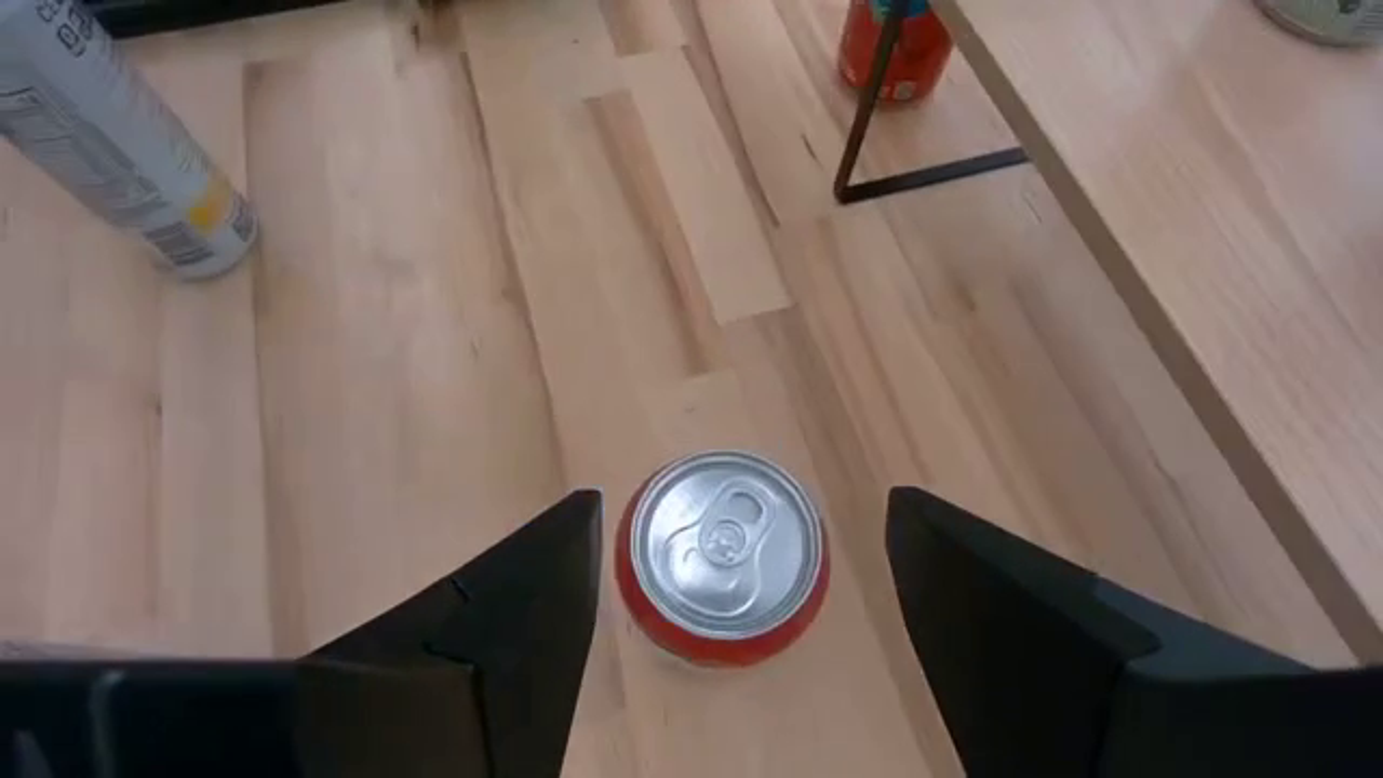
Determine whether the silver lid at x=727, y=521 is wider than 2.6 in.
No
What's the camera depth reading for the silver lid at x=727, y=521 (inches)? Number only.
7.9
